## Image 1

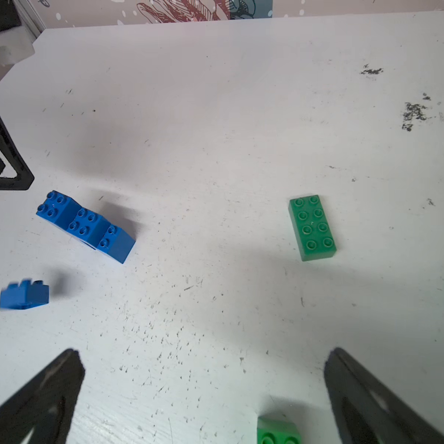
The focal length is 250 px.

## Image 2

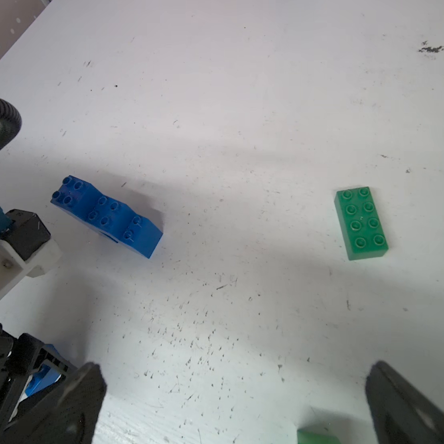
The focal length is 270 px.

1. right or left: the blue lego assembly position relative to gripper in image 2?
left
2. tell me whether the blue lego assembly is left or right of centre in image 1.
left
